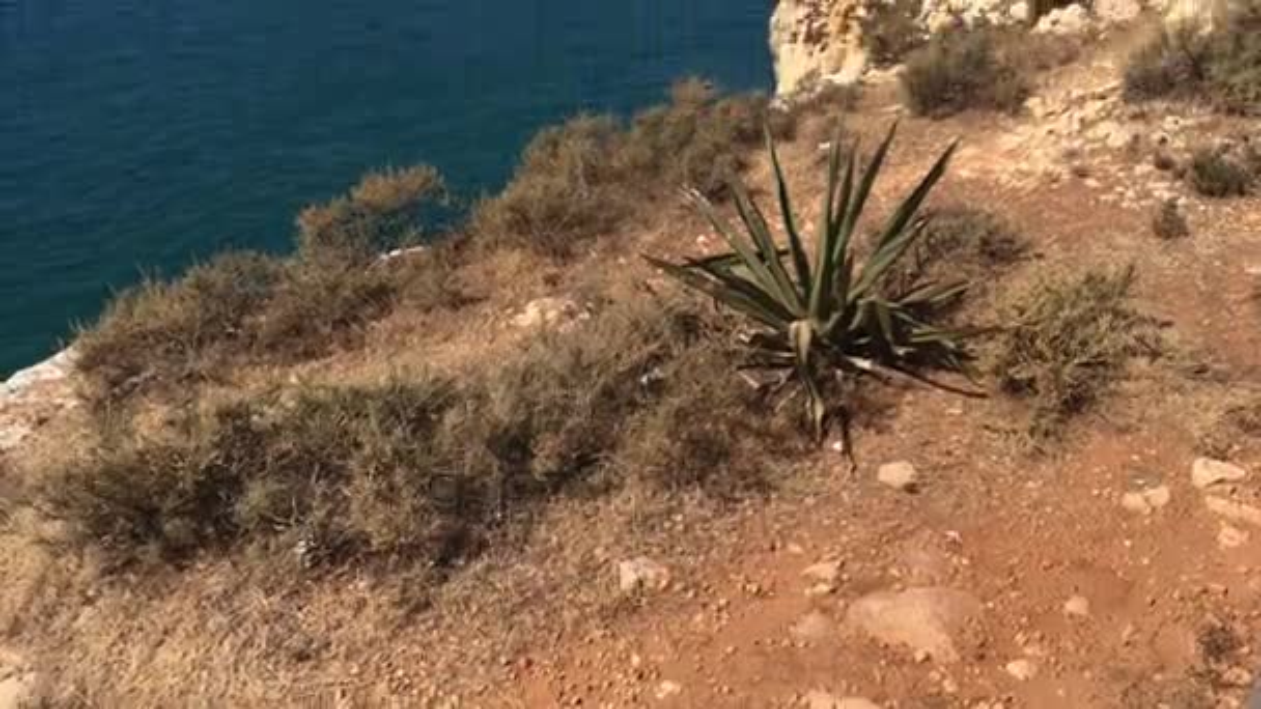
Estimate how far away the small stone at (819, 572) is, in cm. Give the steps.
Endpoints: (802, 573), (841, 570)
Actual span: about 14.6 cm
Apparent span = sqrt((841 - 802)^2 + (573 - 570)^2) = 39 px
Focal length: about 1090 px
Distance from the camera = focal length * actual span / apparent span = 1090 * 14.6 / 39 = 408.1 cm
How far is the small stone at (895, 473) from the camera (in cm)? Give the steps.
Endpoints: (876, 475), (919, 475)
Actual span: about 17.6 cm
Apparent span = 919 - 876 = 43 px
Distance from the camera = focal length * actual span / apparent span = 1090 * 17.6 / 43 = 446.1 cm
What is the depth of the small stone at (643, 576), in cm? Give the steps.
Endpoints: (617, 575), (669, 570)
Actual span: about 19.7 cm
Apparent span = sqrt((669 - 617)^2 + (575 - 570)^2) = 52 px
Distance from the camera = focal length * actual span / apparent span = 1090 * 19.7 / 52 = 412.9 cm
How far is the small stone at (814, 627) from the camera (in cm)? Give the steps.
Endpoints: (791, 628), (832, 628)
Actual span: about 14.6 cm
Apparent span = 832 - 791 = 41 px
Distance from the camera = focal length * actual span / apparent span = 1090 * 14.6 / 41 = 388.1 cm
